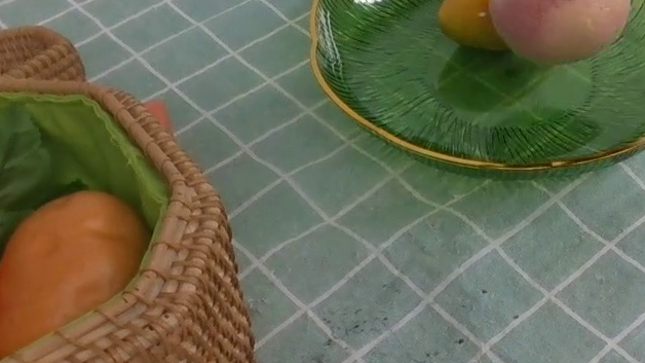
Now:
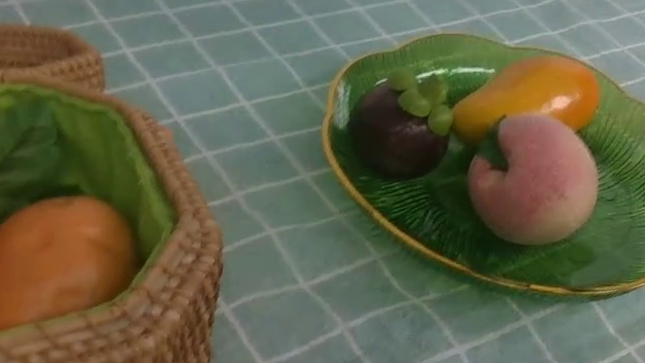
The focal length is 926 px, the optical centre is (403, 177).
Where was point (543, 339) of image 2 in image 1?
[576, 213]
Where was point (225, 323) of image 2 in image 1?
[260, 278]
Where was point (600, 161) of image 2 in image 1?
hidden
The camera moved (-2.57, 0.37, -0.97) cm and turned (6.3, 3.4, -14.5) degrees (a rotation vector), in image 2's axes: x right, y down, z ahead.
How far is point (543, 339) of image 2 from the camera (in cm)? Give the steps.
Same point in image 1: (576, 213)
Lens distortion: small
Without the rotation = (576, 213) rotated by (-6.3, -3.4, 14.5) degrees = (495, 350)
Shift in x = 495 − 543 = -48 px
Pixels from centre = 495 − 403 = 92 px
Depth = (focal length × move right − pixels from centre × move ahead) / shift = (926 × (-2.57) − 92 × (-0.97)) / (-48) = (-2379.82 − (-89.24)) / (-48) = -2290.58 / (-48) = 47.7 cm
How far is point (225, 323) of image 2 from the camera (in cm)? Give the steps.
Same point in image 1: (260, 278)
Lens distortion: small
Without the rotation = (260, 278) rotated by (-6.3, -3.4, 14.5) degrees = (166, 336)
Shift in x = 166 − 225 = -59 px
Pixels from centre = 166 − 403 = -237 px
Depth = (focal length × move right − pixels from centre × move ahead) / shift = (926 × (-2.57) − (-237) × (-0.97)) / (-59) = (-2379.82 − 229.89) / (-59) = -2609.71 / (-59) = 44.2 cm
